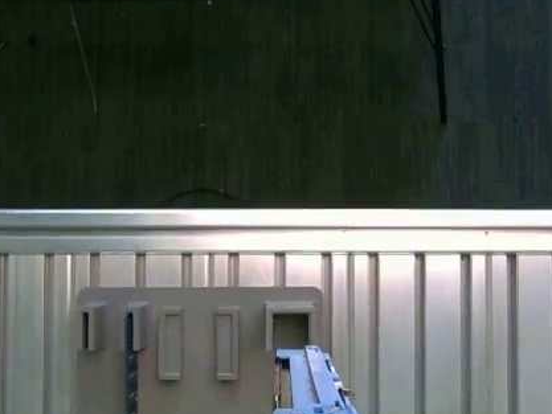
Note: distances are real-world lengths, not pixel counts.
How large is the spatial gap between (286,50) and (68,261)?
951 millimetres

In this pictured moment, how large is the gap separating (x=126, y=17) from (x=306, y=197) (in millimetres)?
616

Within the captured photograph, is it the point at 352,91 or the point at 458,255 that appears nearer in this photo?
the point at 458,255

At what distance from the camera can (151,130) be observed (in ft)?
4.156

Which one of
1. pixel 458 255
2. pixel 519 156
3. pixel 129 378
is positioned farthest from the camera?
pixel 519 156

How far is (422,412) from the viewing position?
0.429 m

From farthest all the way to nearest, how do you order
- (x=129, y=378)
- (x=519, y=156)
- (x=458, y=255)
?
1. (x=519, y=156)
2. (x=458, y=255)
3. (x=129, y=378)

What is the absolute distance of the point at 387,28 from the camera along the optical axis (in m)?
1.274

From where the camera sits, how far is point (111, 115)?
127.4cm

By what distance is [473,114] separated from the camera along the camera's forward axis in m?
1.248

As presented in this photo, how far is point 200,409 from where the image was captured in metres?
0.419

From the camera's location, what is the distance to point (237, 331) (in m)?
0.420

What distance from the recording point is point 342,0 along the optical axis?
1.284 meters

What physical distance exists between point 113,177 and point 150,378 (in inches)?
35.85

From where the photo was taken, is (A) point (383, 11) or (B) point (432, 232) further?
(A) point (383, 11)

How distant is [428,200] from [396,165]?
10.9 centimetres

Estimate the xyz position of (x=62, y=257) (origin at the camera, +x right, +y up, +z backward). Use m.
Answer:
(-0.181, -0.043, -0.443)

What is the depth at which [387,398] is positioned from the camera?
0.431 metres

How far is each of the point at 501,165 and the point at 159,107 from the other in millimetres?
819

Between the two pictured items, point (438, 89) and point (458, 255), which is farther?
point (438, 89)

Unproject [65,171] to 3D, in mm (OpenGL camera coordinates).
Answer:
(-504, 84, -1266)

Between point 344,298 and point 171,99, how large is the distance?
947mm

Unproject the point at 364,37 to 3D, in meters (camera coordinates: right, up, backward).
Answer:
(0.211, 0.400, -1.273)
